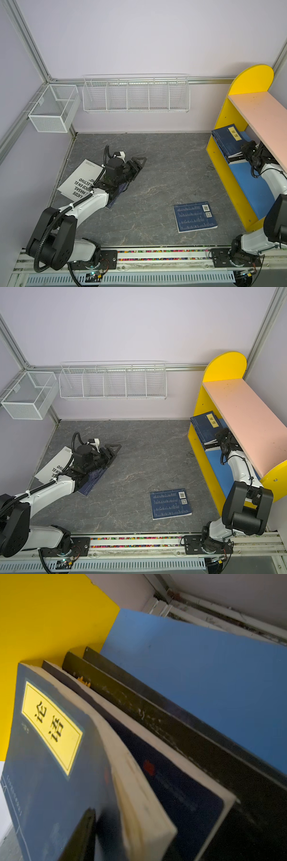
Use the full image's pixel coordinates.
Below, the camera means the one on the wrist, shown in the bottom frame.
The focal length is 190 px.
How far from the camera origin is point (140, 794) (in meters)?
0.072

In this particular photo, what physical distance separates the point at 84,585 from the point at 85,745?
0.499 feet

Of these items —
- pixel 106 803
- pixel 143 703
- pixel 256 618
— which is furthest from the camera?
pixel 256 618

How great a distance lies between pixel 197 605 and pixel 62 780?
1.261ft

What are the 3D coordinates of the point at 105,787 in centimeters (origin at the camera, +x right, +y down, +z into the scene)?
(-1.6, 2.7, 8.1)

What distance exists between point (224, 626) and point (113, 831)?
0.362m

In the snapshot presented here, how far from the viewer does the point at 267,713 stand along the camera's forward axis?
0.124 m

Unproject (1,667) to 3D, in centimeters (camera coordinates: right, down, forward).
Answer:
(-12.7, -4.2, 15.6)

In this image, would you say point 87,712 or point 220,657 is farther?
point 220,657

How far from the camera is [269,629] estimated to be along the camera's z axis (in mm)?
310

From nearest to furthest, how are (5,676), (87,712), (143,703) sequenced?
(87,712) < (143,703) < (5,676)

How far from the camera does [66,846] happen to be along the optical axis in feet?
0.224

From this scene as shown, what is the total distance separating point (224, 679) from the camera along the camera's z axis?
140 millimetres

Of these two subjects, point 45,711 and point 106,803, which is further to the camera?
point 45,711

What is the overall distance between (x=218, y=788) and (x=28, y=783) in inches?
5.60

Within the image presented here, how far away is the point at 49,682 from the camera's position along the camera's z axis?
0.131 metres

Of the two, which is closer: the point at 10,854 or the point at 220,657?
the point at 220,657

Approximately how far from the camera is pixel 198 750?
11.0 centimetres

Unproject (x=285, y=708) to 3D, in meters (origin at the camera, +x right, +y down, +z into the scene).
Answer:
(0.079, -0.005, 0.120)

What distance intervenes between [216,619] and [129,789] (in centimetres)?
36.4

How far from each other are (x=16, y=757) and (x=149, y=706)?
136mm

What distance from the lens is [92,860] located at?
0.243ft

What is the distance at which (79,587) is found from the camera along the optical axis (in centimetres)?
17.2
